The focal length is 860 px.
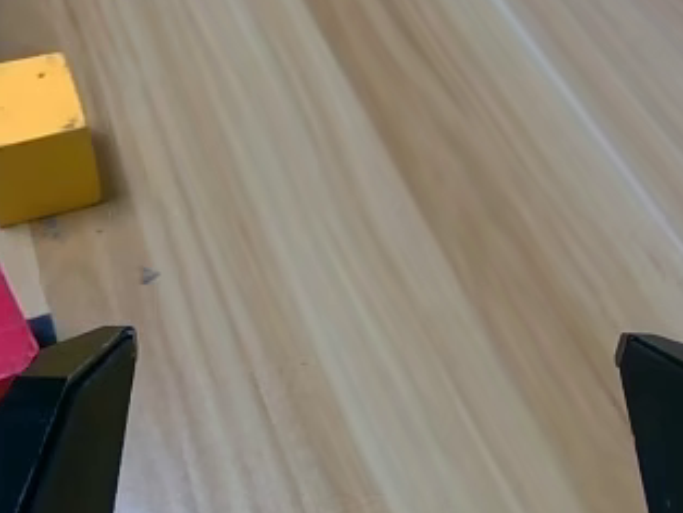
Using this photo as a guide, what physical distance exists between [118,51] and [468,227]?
0.169m

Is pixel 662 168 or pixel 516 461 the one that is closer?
pixel 516 461

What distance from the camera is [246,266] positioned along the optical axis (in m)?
0.303

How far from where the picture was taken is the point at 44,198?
0.302 metres

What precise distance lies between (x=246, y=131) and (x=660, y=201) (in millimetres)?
162

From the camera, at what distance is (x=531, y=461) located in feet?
0.853

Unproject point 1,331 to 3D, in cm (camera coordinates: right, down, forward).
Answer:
(-9.4, 2.1, 23.2)

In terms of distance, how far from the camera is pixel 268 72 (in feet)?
1.211

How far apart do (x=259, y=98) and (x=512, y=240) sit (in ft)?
0.393

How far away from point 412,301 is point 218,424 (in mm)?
80

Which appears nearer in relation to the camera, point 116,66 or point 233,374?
point 233,374

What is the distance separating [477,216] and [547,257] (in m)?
0.030

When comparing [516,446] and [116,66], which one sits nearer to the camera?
[516,446]

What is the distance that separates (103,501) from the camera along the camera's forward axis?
109mm

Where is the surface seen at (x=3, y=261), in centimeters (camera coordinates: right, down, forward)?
(-11.9, 0.2, 29.6)

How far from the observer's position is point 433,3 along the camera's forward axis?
404mm

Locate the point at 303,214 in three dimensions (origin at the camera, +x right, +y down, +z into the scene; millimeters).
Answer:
(-14, -15, 320)

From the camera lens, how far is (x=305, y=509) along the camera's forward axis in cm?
24.6

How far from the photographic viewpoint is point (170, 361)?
275mm

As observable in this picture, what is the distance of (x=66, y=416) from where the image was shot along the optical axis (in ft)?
0.313

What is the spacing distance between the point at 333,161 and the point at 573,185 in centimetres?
9.2
